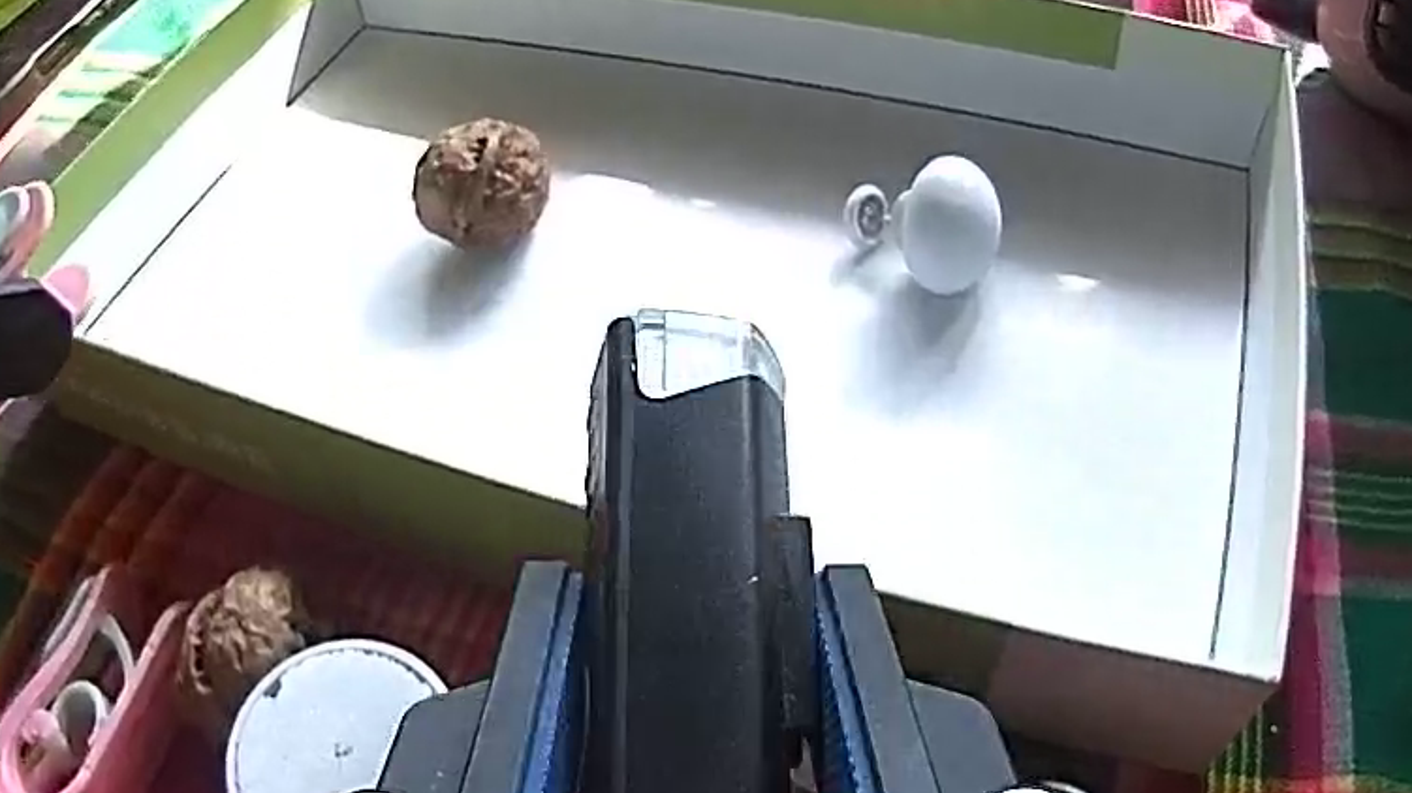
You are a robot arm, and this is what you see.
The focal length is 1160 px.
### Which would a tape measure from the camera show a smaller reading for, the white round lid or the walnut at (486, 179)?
the white round lid

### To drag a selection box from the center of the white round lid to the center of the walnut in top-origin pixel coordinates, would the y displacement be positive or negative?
negative

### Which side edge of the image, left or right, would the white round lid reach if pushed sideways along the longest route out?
right

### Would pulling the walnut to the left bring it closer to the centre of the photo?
no

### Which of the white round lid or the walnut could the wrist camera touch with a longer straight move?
the walnut

